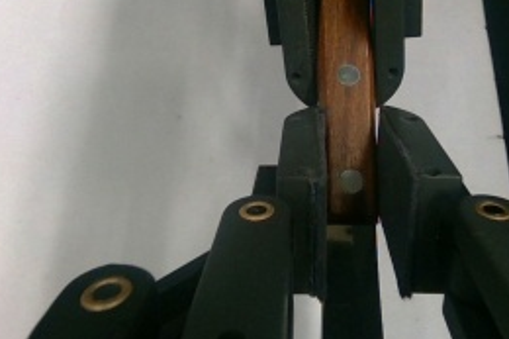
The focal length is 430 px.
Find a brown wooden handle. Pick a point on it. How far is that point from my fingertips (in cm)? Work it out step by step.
Where the fingertips would meet: pixel (350, 140), depth ≈ 11.2 cm
Brown wooden handle: pixel (343, 57), depth ≈ 10.6 cm
Ahead = object depth − fingertip depth = 10.6 − 11.2 = -0.6 cm
Right of the fingertips ≈ -0.2 cm
Down from the fingertips ≈ -2.1 cm
Total distance = √(ahead² + right² + down²) = √((-0.6)² + (-0.2)² + (-2.1)²) = 2.2 cm
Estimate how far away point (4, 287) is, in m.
0.145
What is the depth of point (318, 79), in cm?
11.4
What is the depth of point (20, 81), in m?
0.172
